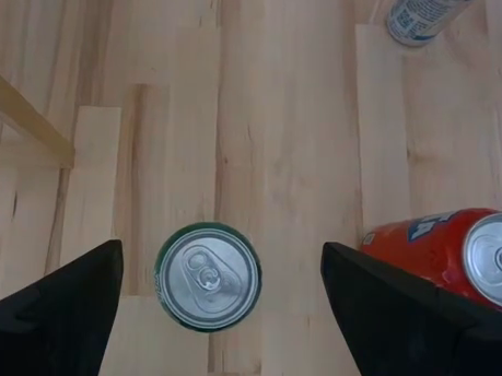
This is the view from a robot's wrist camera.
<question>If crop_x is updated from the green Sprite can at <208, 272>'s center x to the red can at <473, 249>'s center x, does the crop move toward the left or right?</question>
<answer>right</answer>
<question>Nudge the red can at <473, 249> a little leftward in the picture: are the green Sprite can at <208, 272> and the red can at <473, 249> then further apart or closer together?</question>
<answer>closer together</answer>
